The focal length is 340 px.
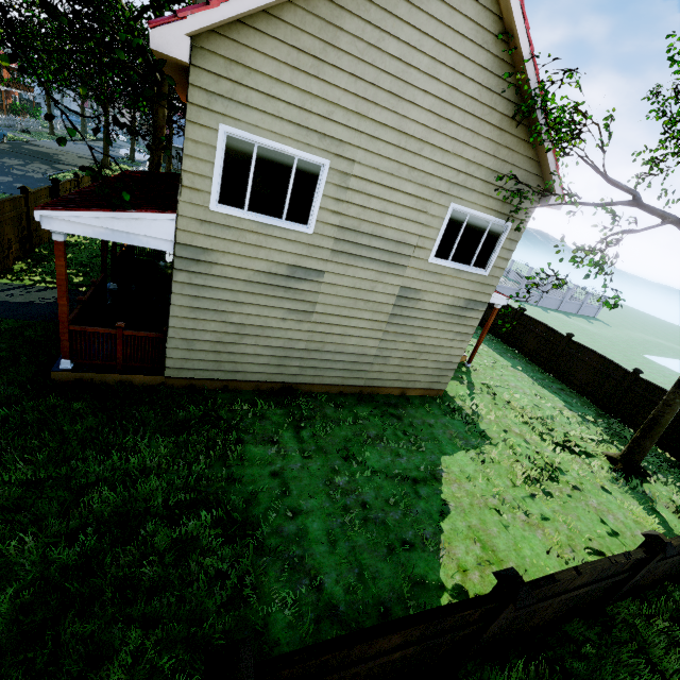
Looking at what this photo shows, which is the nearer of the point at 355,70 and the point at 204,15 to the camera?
the point at 204,15

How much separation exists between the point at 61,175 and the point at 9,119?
2784cm

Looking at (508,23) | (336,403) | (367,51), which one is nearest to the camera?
(367,51)

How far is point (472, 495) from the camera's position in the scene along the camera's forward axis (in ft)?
24.2

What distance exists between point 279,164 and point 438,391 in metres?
7.89

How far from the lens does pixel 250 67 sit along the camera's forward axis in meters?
5.43

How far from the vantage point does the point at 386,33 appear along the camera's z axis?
5789mm

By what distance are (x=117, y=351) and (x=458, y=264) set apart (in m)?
8.10

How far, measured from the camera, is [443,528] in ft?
20.9

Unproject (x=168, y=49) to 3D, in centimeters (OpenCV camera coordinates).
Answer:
(-243, -412, 482)

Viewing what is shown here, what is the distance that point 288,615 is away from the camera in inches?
175

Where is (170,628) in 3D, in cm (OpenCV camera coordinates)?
(-199, 339, 400)

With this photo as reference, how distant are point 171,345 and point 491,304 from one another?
56.5 ft

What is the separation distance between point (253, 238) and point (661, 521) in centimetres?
1179

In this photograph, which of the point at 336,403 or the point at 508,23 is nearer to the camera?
the point at 508,23

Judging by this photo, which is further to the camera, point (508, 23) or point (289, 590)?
point (508, 23)

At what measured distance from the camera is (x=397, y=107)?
640 cm

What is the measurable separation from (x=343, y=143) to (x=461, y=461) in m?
7.51

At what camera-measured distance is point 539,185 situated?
749 cm

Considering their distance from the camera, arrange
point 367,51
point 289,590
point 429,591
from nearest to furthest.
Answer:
point 289,590
point 429,591
point 367,51

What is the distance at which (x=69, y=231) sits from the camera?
18.8ft

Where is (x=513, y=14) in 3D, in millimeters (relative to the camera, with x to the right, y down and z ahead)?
(3082, -5777, 6031)

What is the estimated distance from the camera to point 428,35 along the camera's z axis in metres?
6.01
